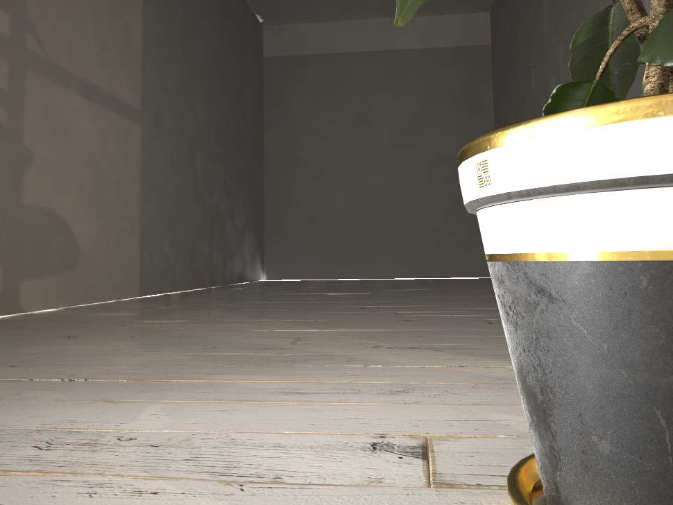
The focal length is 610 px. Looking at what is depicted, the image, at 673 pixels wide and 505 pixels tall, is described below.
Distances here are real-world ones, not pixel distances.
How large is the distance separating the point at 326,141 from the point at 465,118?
63.0 inches

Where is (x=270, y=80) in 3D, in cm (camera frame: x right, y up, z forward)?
(-78, 203, 710)

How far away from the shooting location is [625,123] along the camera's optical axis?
0.34 metres

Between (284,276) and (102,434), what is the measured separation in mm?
6288

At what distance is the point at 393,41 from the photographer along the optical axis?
6927mm

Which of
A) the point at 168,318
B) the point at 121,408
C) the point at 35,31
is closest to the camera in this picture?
the point at 121,408

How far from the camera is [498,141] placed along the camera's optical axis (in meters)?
0.41

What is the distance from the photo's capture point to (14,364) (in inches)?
52.2

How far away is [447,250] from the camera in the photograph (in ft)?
22.4

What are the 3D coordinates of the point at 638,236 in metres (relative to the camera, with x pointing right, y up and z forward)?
(0.17, 0.01, 0.35)

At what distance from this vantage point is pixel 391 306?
2.79 metres

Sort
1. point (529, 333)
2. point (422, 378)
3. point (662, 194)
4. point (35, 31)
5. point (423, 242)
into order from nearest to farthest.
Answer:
point (662, 194) < point (529, 333) < point (422, 378) < point (35, 31) < point (423, 242)

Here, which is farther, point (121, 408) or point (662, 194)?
point (121, 408)

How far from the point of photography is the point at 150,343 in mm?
1622

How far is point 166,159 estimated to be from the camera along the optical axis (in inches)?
168

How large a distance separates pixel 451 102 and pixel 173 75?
3.52 m

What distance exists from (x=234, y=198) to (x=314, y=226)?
52.7 inches

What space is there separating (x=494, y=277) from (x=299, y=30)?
7112 millimetres

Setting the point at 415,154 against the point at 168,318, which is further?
the point at 415,154

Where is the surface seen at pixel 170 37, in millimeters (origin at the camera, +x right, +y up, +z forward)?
(-1194, 1546, 4321)

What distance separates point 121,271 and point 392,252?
12.5 feet

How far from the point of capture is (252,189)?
659 cm

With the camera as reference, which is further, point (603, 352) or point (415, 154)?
point (415, 154)
